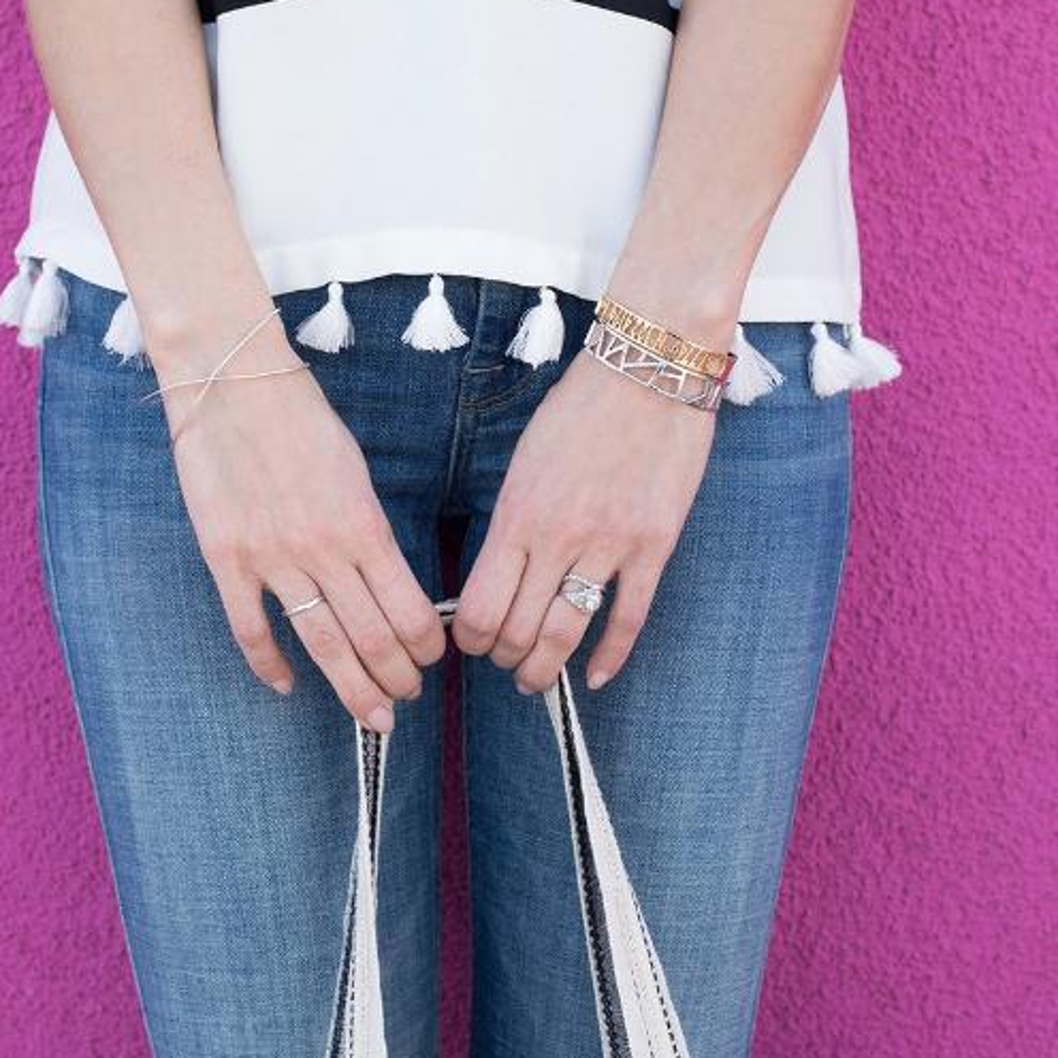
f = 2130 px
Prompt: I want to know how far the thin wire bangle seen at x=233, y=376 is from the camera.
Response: roughly 85.0 cm

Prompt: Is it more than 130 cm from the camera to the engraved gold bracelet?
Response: no

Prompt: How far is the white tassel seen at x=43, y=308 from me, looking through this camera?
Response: roughly 92.6 cm

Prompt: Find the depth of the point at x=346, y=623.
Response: roughly 86.6 cm

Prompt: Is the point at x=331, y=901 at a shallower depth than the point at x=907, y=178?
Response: yes

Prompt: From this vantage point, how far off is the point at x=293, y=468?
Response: roughly 84.6 cm

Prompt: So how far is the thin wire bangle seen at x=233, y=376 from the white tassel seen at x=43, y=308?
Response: roughly 12.2 cm

